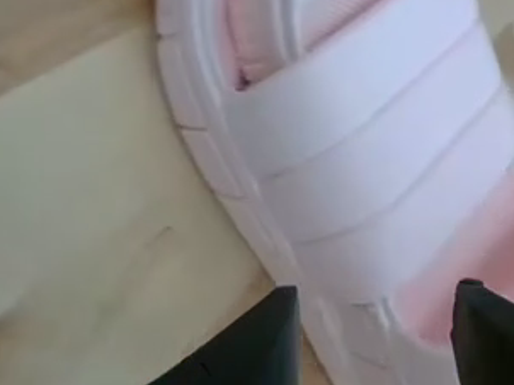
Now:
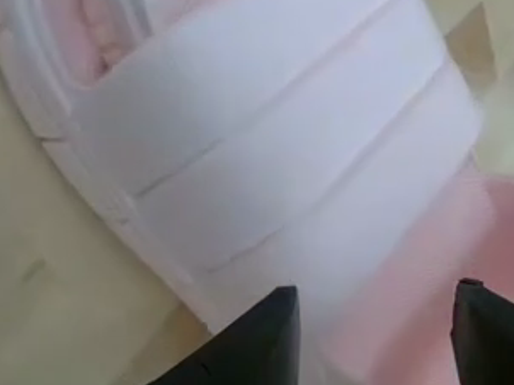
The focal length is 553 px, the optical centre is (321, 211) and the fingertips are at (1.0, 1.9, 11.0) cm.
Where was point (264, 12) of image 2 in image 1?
[377, 44]
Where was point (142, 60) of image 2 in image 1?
[287, 77]
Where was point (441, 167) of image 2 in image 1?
[490, 174]
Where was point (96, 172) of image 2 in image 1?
[228, 158]
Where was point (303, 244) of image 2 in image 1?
[386, 229]
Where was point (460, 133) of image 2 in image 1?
[505, 147]
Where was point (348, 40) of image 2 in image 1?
[432, 67]
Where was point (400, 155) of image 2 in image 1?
[461, 163]
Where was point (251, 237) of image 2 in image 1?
[348, 220]
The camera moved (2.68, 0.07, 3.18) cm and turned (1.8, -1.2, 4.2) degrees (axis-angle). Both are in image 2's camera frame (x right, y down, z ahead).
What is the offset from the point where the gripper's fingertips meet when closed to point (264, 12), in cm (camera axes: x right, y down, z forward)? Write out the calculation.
In image 1: (377, 44)
Lens distortion: small
Corrected for the turn = (377, 44) rotated by (-1.8, 1.2, -4.2) degrees = (376, 58)
Shift in x = 376 − 264 = 112 px
Pixels from centre = 376 − 321 = 55 px
Depth = (focal length × move right − pixels from centre × move ahead) / shift = (553 × 2.68 − 55 × 3.18) / 112 = (1482.04 − 174.9) / 112 = 1307.14 / 112 = 11.7 cm
Right of the camera = (x − centre x) × depth / focal length = (264 − 321) × 11.7 / 553 = -1.2 cm
Down from the camera = (y − centre y) × depth / focal length = (12 − 211) × 11.7 / 553 = -4.2 cm
From the fingertips = (right, down, depth) − fingertips = (-1.2, -4.2, 11.7) − (1.0, 1.9, 11.0) = (-2.2, -6.1, 0.7) cm
Would closing now pinch that exact spot? no
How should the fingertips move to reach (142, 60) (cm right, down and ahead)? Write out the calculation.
In image 1: (287, 77)
Lens distortion: small
Corrected for the turn = (287, 77) rotated by (-1.8, 1.2, -4.2) degrees = (290, 98)
Shift in x = 290 − 142 = 148 px
Pixels from centre = 290 − 321 = -31 px
Depth = (focal length × move right − pixels from centre × move ahead) / shift = (553 × 2.68 − (-31) × 3.18) / 148 = (1482.04 − (-98.58)) / 148 = 1580.62 / 148 = 10.7 cm
Right of the camera = (x − centre x) × depth / focal length = (142 − 321) × 10.7 / 553 = -3.5 cm
Down from the camera = (y − centre y) × depth / focal length = (60 − 211) × 10.7 / 553 = -2.9 cm
From the fingertips = (right, down, depth) − fingertips = (-3.5, -2.9, 10.7) − (1.0, 1.9, 11.0) = (-4.5, -4.8, -0.3) cm
Would closing now pinch that exact spot? no
